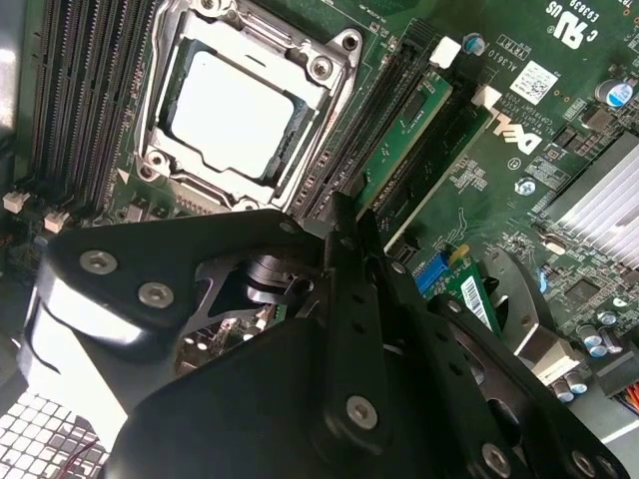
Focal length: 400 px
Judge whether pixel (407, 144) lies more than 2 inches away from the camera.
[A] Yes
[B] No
A

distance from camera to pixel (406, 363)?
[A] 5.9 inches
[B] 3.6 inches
B

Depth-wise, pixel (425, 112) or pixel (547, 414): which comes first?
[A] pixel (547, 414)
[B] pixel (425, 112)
A

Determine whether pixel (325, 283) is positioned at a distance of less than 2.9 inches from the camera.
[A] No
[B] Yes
A

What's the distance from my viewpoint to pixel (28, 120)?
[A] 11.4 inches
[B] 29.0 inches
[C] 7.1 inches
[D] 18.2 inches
C

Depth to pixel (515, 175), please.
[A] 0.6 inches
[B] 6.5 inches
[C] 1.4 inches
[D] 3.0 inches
B

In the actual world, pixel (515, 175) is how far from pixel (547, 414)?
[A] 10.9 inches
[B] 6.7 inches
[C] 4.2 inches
C

